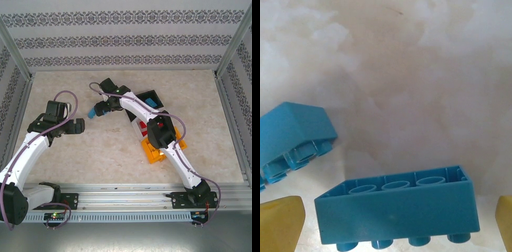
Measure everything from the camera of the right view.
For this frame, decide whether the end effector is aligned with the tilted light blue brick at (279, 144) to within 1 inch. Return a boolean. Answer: false
